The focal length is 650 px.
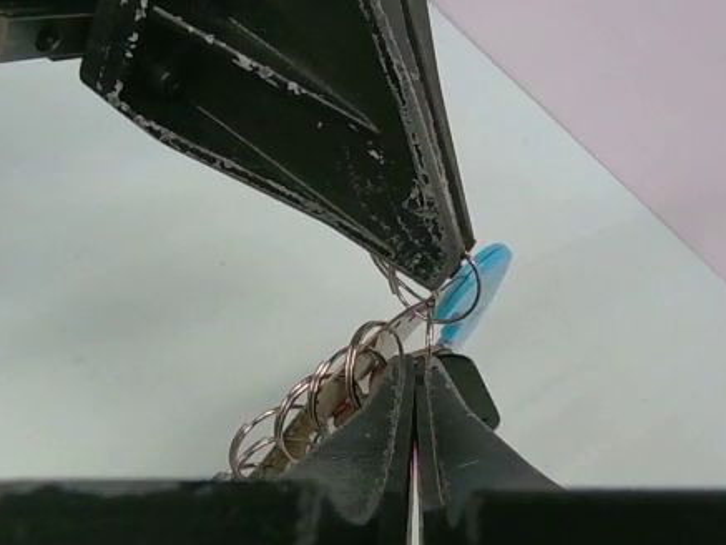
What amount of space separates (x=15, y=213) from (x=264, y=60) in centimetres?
40.9

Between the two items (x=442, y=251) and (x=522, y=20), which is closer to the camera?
(x=442, y=251)

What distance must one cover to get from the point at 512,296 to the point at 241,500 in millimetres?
552

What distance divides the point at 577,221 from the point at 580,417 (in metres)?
0.244

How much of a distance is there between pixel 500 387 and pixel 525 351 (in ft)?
0.159

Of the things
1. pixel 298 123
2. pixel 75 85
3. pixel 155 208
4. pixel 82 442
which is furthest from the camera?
pixel 75 85

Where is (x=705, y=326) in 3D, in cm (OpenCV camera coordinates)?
(34.1, 5.4, 61.7)

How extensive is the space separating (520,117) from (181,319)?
49.4 cm

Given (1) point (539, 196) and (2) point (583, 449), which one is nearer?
(2) point (583, 449)

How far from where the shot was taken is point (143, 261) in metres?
0.482

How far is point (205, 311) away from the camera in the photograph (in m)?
0.469

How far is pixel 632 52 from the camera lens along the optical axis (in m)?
0.689

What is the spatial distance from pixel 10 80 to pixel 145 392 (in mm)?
318

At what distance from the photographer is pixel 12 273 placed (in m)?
0.448

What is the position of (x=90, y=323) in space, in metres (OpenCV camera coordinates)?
(-0.177, 0.034, 0.439)

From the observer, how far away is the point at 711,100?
63.5 cm

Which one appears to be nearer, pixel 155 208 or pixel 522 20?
pixel 155 208

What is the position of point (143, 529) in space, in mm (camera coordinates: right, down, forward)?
(-11, 13, 34)

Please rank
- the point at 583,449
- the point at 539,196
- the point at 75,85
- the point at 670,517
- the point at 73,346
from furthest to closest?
the point at 539,196 > the point at 75,85 > the point at 583,449 > the point at 73,346 > the point at 670,517

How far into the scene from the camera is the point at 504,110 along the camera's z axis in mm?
771

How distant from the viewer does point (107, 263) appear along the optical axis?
1.553 ft

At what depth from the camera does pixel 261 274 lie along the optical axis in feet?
1.657

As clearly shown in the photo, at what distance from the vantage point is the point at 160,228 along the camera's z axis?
0.508 m
